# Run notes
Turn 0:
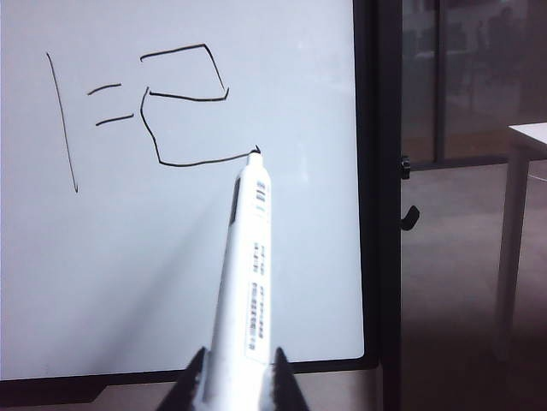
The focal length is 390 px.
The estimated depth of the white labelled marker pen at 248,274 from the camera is 11.3cm.
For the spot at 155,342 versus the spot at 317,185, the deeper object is the spot at 155,342.
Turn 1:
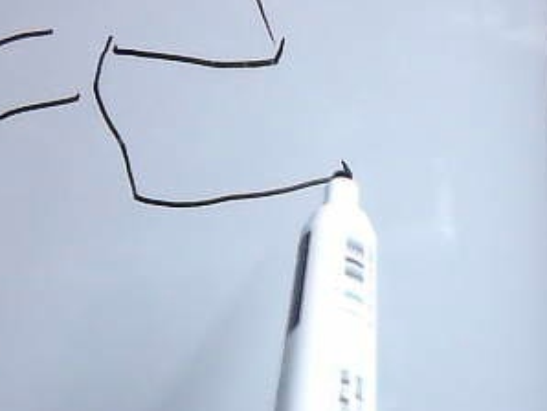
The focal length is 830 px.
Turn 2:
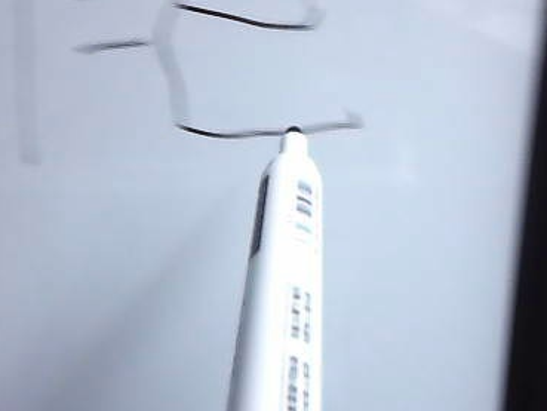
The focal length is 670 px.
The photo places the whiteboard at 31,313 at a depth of 43.5cm.
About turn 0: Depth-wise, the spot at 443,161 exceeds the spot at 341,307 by 254.2cm.
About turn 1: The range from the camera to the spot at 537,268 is 37.4cm.
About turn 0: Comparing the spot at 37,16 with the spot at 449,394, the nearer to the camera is the spot at 37,16.
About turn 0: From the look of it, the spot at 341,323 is 44.1cm from the camera.
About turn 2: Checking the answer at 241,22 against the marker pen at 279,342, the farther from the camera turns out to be the answer.
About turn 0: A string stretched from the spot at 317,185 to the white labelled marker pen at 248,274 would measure 27.8cm.
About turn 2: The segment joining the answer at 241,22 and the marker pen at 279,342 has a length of 27.2cm.
